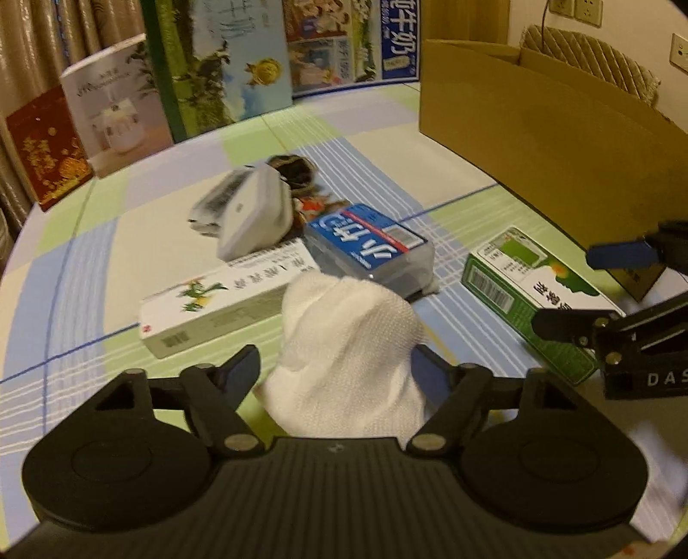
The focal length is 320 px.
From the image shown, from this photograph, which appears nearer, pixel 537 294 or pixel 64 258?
pixel 537 294

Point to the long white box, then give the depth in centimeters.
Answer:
(224, 301), 19.1 centimeters

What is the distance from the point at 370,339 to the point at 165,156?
41.9 centimetres

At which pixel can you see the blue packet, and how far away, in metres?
(369,245), 0.195 metres

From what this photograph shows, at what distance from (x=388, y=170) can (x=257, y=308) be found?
0.688 ft

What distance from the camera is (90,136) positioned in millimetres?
327

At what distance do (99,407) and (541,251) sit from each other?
0.817 feet

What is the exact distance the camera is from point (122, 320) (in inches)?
8.28

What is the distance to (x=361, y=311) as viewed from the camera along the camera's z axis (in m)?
0.13

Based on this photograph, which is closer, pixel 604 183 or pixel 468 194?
pixel 604 183

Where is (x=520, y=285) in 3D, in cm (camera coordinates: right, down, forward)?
(11.3, 0.7, 17.3)

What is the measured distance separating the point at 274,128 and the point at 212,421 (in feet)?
1.41

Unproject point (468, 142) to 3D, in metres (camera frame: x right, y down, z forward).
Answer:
(0.149, -0.148, 0.319)

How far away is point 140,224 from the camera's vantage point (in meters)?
0.29

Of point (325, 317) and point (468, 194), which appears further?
point (468, 194)

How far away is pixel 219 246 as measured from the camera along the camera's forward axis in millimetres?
224

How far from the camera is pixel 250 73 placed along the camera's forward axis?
405 millimetres

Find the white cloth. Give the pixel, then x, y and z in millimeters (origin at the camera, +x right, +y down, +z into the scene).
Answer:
[348, 344], at (5, 29, 130)

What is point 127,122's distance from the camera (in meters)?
0.35

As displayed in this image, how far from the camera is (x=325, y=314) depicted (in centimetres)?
13.5
